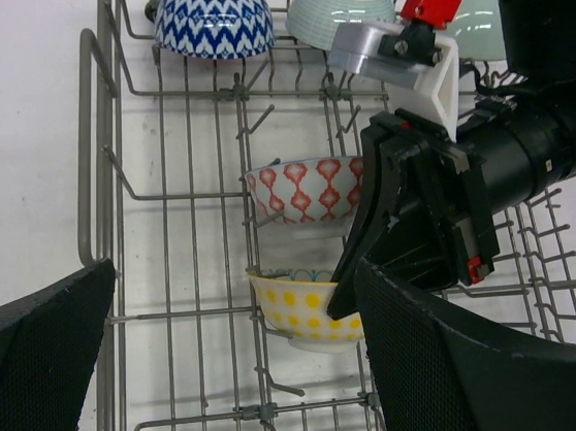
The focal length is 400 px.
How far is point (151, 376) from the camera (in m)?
0.37
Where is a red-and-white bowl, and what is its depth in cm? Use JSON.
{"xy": [311, 196], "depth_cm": 29.1}
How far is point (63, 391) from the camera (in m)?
0.11
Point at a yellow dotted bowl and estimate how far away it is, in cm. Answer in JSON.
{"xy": [292, 295], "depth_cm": 27.8}
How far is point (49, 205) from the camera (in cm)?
39.4
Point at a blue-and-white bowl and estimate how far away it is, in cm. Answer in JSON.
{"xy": [212, 17], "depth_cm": 33.0}
